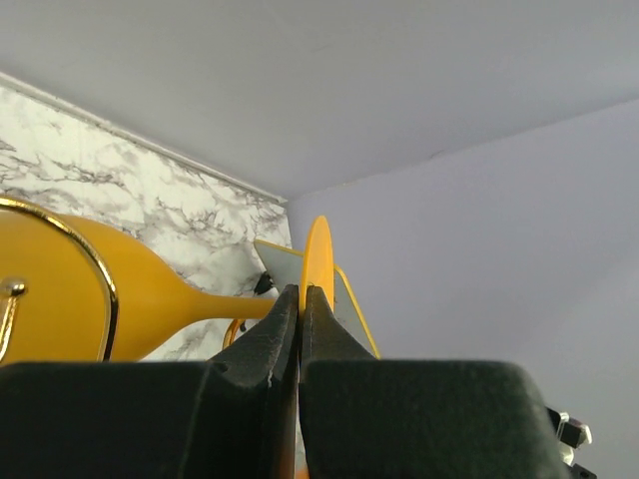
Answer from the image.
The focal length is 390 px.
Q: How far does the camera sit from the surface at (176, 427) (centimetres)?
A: Approx. 3.1cm.
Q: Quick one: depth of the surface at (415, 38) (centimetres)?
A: Approx. 48.8cm.
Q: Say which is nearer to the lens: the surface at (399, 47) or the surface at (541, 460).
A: The surface at (541, 460).
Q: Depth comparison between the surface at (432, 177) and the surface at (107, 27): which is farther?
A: The surface at (432, 177).
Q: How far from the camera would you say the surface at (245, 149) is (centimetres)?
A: Approx. 73.1cm.
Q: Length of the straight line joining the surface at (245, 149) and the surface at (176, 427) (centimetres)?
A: Approx. 73.8cm.
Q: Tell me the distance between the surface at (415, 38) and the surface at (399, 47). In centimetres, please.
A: Approx. 2.3cm.
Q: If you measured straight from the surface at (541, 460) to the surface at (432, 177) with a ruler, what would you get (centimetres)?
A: Approx. 95.8cm.
